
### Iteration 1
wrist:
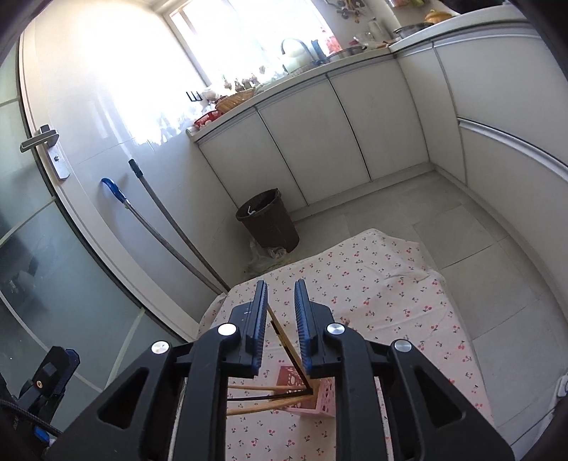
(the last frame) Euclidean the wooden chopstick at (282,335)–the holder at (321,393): 10.0 centimeters

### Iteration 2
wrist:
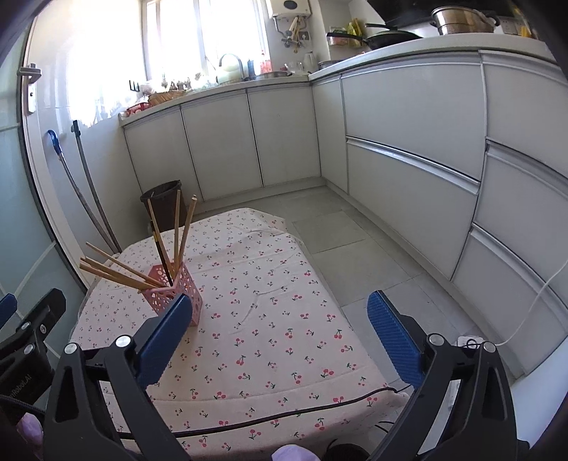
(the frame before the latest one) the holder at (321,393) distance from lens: 22.6 centimeters
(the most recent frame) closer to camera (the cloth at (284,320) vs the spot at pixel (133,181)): the cloth at (284,320)
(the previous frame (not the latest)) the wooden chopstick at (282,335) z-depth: 27.2 centimeters
